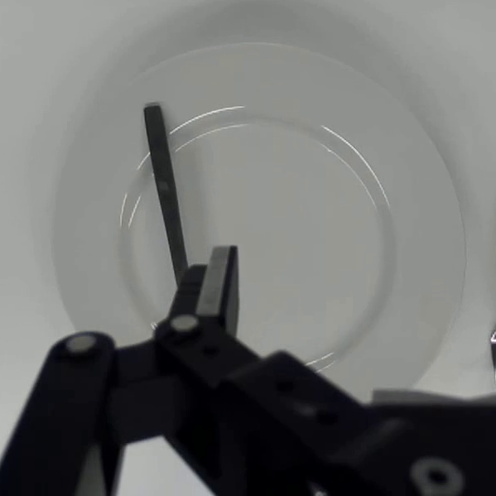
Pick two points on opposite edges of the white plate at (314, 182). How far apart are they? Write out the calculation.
Physical size ≈ 24.5 cm
Opposite edges: (64, 163), (462, 250)
Size in pixels = √((462 − 64)² + (250 − 163)²) = 407 px
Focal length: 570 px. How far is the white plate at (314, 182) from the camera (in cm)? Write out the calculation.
Depth = focal length × physical size / size in pixels = 570 × 24.5 / 407 = 34.3 cm
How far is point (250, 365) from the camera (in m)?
0.096
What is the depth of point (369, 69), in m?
0.340
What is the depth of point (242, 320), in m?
0.372
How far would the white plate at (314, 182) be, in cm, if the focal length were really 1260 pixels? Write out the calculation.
Depth = focal length × physical size / size in pixels = 1260 × 24.5 / 407 = 75.8 cm
